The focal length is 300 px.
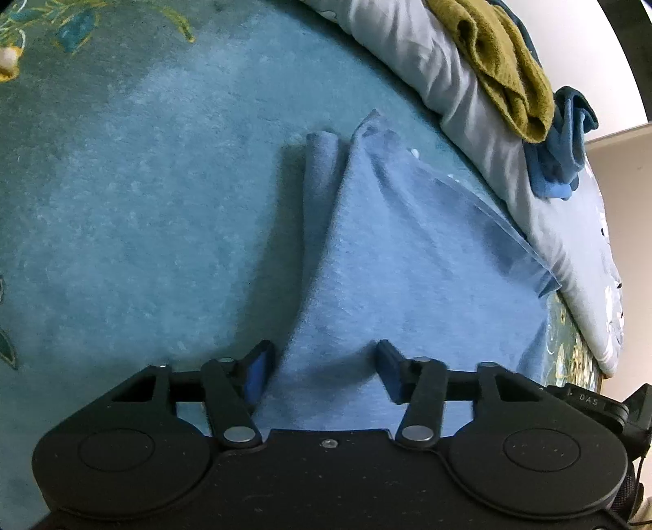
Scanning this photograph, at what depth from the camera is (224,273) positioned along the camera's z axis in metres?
0.155

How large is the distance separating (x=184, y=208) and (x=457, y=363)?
0.210 meters

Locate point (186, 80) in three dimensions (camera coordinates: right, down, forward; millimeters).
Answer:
(-93, -124, 151)

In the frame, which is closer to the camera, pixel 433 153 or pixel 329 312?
pixel 329 312

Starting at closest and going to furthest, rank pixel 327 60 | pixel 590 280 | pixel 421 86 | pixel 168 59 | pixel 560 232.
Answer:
pixel 168 59, pixel 327 60, pixel 421 86, pixel 560 232, pixel 590 280

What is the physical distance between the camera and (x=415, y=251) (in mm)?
196

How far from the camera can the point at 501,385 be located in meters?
0.084

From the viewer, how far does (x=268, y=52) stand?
0.613ft

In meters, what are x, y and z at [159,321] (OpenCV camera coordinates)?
(-0.085, 0.024, 0.131)

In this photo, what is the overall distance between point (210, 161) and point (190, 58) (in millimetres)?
86

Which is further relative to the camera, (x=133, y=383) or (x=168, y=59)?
(x=168, y=59)

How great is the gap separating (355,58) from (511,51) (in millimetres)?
213

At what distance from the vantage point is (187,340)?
13.8 cm

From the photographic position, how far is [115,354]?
11.6 cm

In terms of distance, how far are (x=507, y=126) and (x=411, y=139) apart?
0.396ft

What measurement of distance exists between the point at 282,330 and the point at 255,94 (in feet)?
0.512

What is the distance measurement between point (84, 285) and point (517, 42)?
0.500m

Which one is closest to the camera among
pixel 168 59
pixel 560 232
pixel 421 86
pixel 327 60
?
pixel 168 59

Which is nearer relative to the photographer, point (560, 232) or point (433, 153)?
point (433, 153)

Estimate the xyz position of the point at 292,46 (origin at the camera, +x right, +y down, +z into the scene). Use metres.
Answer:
(-0.032, -0.187, 0.199)

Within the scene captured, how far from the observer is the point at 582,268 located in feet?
1.448

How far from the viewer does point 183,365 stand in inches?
5.31

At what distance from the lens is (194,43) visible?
15.4 cm
